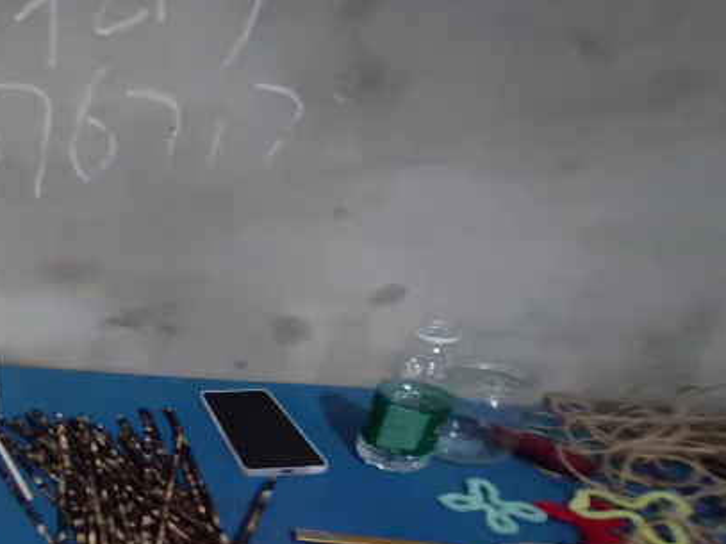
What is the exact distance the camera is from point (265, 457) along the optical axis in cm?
49.6

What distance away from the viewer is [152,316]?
645 mm

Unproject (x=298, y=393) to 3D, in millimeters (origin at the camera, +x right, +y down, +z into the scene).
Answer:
(-65, 180, 650)

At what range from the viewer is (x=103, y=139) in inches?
21.77

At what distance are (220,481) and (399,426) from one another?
0.165m

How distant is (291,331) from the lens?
697 mm

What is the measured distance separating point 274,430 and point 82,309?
0.974ft

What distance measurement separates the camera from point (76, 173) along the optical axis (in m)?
0.557

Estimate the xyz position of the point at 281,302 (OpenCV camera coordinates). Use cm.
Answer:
(-8.9, 4.4, 67.7)

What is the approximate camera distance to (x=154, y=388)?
2.005 feet

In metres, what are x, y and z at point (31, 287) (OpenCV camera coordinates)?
(-0.376, 0.013, 0.590)

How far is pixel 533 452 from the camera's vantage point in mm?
600

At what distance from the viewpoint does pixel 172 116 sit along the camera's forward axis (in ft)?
1.853

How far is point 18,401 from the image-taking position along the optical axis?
1.656 ft

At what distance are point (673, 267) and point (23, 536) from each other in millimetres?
727

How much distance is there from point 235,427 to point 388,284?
0.277 meters
